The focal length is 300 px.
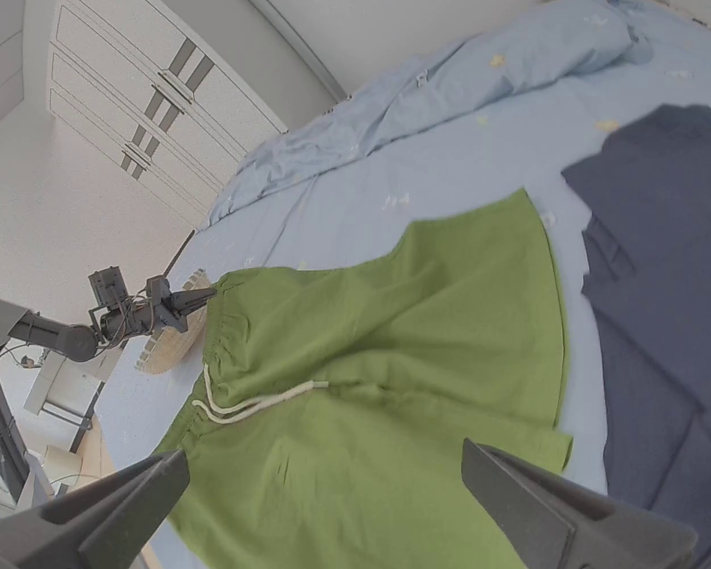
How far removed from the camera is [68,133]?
5.086ft

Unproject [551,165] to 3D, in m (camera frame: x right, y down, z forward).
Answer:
(0.254, -0.153, 0.336)

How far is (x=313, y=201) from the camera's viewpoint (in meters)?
0.67

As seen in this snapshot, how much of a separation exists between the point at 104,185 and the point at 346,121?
2.47 meters

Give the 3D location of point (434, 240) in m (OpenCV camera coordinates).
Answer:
(0.096, -0.054, 0.359)

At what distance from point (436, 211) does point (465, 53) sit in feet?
1.48

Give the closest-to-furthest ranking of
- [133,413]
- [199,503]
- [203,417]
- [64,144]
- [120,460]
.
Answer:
[199,503] < [203,417] < [120,460] < [133,413] < [64,144]

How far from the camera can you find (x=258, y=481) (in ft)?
0.91

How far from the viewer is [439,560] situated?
0.526 feet

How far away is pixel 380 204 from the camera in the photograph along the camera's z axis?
504mm

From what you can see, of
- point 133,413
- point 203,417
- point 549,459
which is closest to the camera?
point 549,459

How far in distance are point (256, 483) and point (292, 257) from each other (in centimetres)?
40.3

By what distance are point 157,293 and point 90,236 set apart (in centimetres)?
253.4

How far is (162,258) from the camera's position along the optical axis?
2.39 metres

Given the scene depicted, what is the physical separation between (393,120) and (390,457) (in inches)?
25.25

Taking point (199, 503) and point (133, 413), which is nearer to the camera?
point (199, 503)

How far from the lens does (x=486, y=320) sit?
26.4cm

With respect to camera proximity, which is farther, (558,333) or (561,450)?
(558,333)

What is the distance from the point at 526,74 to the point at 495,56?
0.265ft

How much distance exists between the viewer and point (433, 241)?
358 millimetres

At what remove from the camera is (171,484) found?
6.4cm

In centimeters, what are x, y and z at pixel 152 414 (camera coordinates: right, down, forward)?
(-45.9, 29.5, 53.8)

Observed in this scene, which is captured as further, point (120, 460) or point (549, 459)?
point (120, 460)
